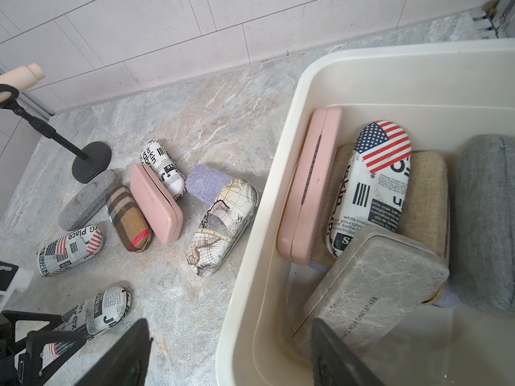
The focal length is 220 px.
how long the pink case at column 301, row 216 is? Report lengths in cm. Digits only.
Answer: 16.2
